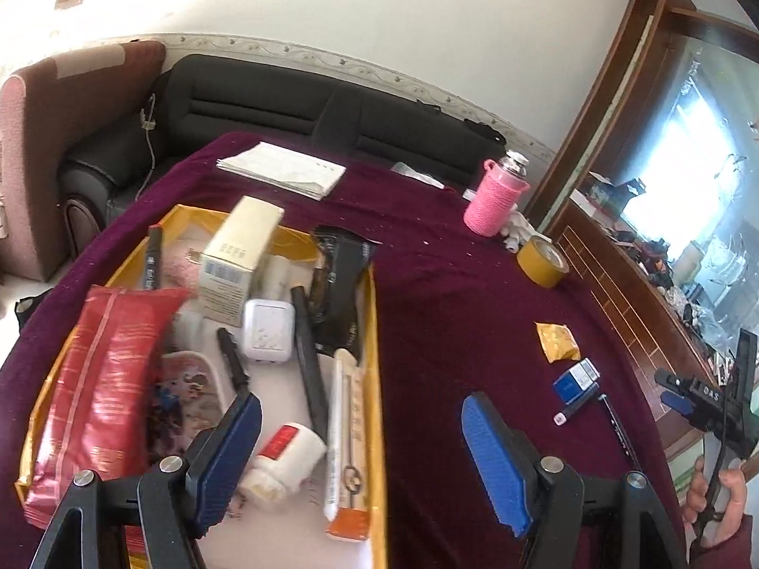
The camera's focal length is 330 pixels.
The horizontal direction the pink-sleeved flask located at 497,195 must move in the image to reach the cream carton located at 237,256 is left.
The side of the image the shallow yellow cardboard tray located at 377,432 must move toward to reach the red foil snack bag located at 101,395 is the left.
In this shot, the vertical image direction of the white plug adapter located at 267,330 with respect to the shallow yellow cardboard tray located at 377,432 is up.
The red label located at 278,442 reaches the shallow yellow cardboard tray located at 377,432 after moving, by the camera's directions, 6.1 cm right, 0.1 cm up and 1.9 cm forward.
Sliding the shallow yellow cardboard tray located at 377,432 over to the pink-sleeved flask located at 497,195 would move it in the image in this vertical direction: up.
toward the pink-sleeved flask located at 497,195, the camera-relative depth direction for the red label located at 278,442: farther
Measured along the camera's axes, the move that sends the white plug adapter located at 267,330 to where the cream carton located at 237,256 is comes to 2.1 cm left, 5.5 cm up and 1.3 cm back.
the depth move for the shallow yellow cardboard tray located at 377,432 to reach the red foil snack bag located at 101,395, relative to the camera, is closer
